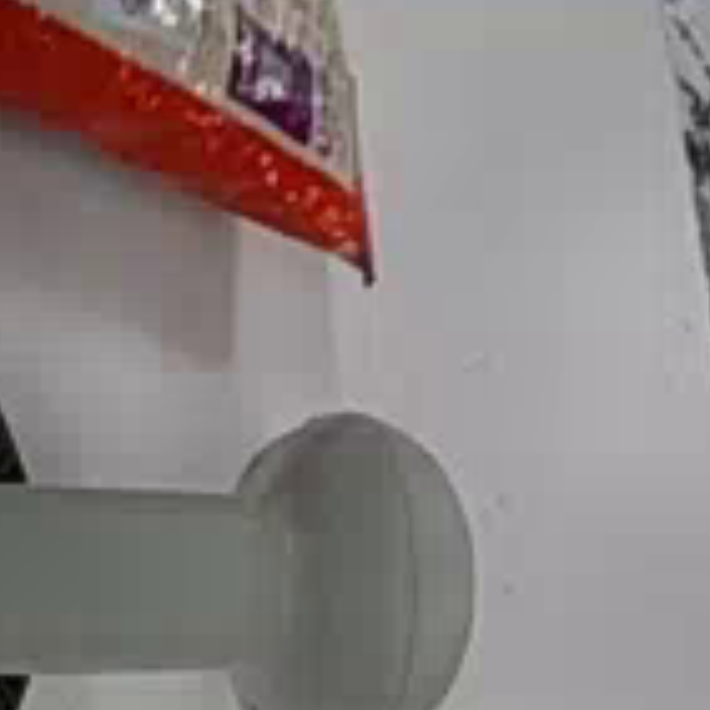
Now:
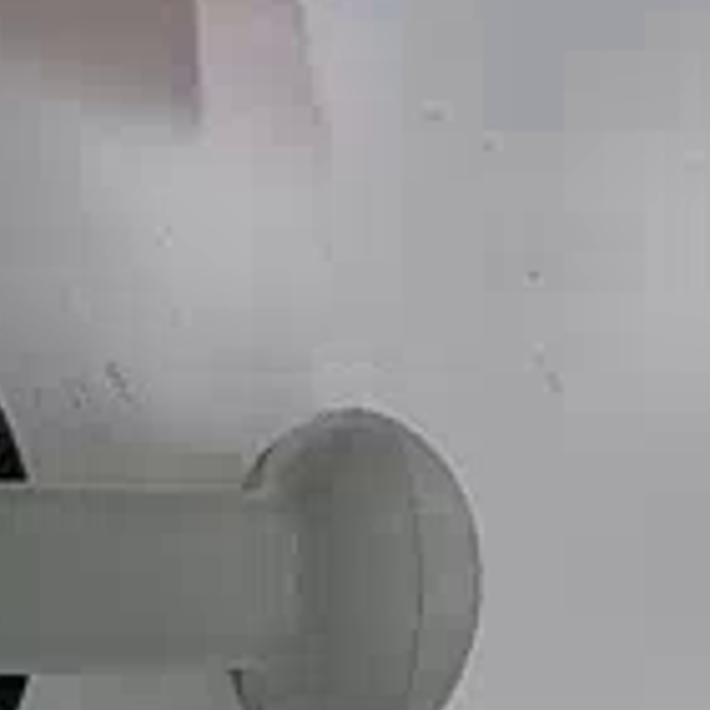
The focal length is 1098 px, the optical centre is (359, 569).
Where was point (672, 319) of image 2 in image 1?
[619, 535]
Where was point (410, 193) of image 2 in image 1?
[404, 430]
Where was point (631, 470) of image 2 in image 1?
[571, 678]
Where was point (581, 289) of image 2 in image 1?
[542, 511]
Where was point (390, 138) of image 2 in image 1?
[391, 380]
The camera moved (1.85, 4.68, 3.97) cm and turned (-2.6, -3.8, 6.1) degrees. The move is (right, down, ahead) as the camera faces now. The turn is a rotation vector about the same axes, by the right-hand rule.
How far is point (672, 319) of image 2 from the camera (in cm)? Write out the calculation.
Same point in image 1: (619, 535)
Lens distortion: small
Corrected for the turn = (619, 535) rotated by (2.6, 3.8, -6.1) degrees = (690, 452)
Shift in y = 452 - 319 = 133 px
Pixels from centre = 452 - 569 = -117 px
Depth = (focal length × move down - pixels from centre × move ahead) / shift = (1098 × 4.68 - (-117) × 3.97) / 133 = (5138.64 - (-464.49)) / 133 = 5603.13 / 133 = 42.1 cm
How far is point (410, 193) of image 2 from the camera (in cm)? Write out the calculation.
Same point in image 1: (404, 430)
Lens distortion: small
Corrected for the turn = (404, 430) rotated by (2.6, 3.8, -6.1) degrees = (460, 370)
Shift in y = 370 - 193 = 177 px
Pixels from centre = 370 - 569 = -199 px
Depth = (focal length × move down - pixels from centre × move ahead) / shift = (1098 × 4.68 - (-199) × 3.97) / 177 = (5138.64 - (-790.03)) / 177 = 5928.67 / 177 = 33.5 cm
